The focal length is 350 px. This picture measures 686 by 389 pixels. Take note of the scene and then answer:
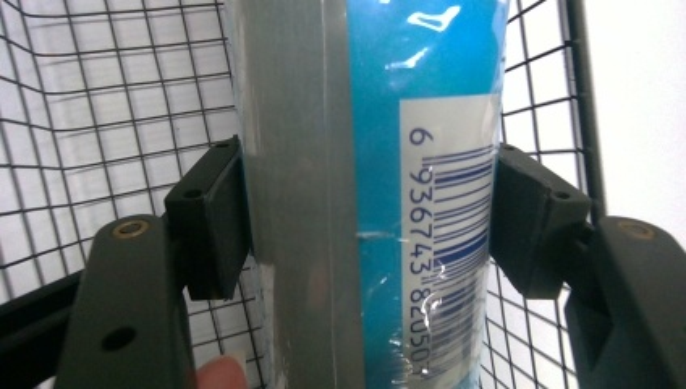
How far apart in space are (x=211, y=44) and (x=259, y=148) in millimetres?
105

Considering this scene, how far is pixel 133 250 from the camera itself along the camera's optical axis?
0.07 metres

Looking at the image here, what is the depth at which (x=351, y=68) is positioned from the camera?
0.06 metres

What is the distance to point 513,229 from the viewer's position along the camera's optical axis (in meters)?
0.09

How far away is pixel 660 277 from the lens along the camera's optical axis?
0.201 feet

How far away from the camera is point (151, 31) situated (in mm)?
148

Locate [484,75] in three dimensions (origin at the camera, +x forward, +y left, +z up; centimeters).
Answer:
(7.1, -2.9, 2.4)

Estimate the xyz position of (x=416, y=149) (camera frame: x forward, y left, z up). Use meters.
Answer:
(0.069, -0.014, 0.009)

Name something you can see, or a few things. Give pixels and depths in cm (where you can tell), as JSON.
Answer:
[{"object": "basket mesh", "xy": [104, 122]}, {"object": "tube", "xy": [381, 195], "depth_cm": 7.0}]

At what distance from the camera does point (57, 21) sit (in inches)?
5.45

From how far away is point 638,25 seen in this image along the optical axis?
7.38 inches

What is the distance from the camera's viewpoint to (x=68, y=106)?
142 millimetres

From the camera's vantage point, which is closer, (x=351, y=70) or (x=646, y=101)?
(x=351, y=70)

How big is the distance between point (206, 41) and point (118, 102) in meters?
0.04

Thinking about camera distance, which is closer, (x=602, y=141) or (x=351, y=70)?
(x=351, y=70)

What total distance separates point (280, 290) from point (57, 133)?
12.9 centimetres

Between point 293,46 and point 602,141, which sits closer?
point 293,46

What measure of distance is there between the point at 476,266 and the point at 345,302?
32 mm
